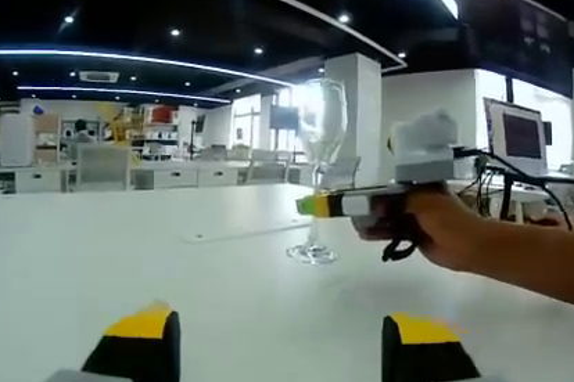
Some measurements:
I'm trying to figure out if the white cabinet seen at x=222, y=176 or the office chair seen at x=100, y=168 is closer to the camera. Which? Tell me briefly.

Looks like the office chair.

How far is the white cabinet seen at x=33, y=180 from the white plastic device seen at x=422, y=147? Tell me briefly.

roughly 210 centimetres

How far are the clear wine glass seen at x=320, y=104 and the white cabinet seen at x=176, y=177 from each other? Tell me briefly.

199 centimetres or so.

